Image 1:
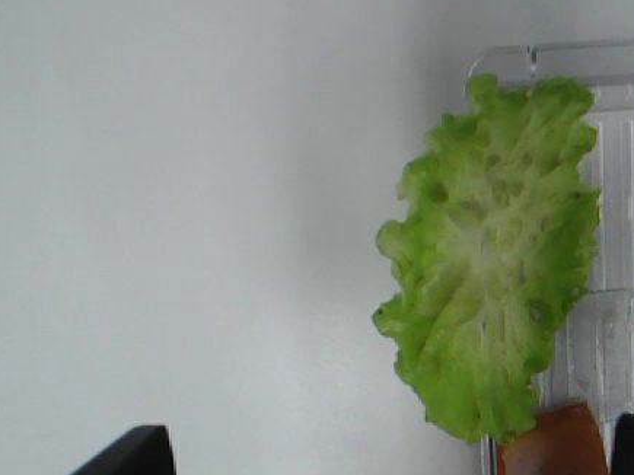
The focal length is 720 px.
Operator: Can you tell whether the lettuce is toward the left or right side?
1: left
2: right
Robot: 2
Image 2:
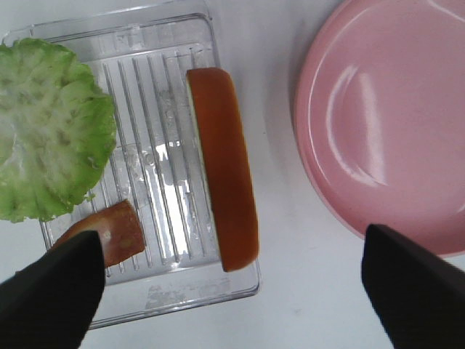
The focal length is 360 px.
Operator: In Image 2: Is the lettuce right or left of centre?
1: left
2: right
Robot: 1
